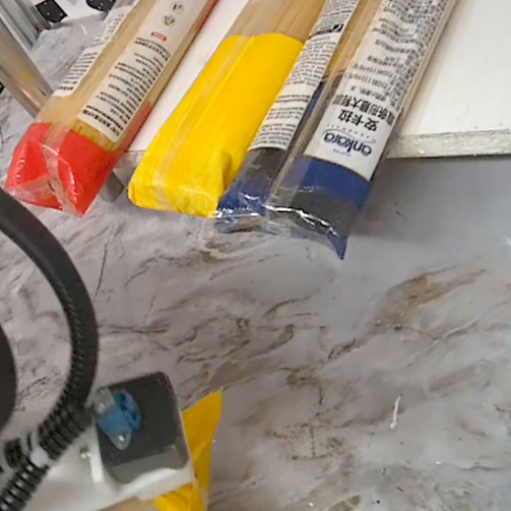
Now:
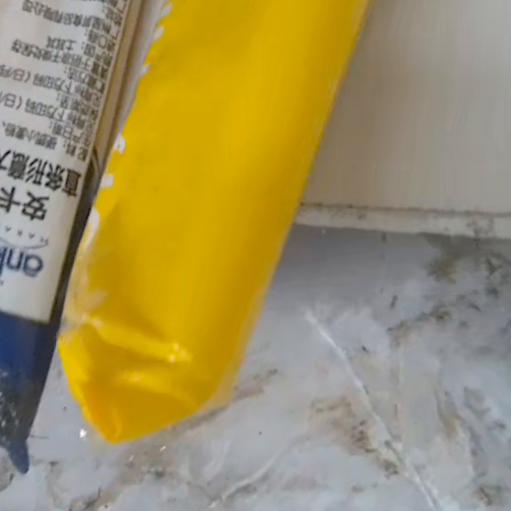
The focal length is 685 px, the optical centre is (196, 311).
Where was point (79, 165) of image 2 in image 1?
[396, 111]
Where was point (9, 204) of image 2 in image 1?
[358, 122]
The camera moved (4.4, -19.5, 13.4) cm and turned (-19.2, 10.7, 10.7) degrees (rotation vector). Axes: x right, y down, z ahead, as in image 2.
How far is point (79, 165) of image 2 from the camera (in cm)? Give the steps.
In image 1: (396, 111)
Lens distortion: small, but non-square pixels can throw off triangulation
Depth ≈ 19.6 cm
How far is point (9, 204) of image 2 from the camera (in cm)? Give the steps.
In image 1: (358, 122)
Lens distortion: small, but non-square pixels can throw off triangulation
Depth ≈ 19.3 cm
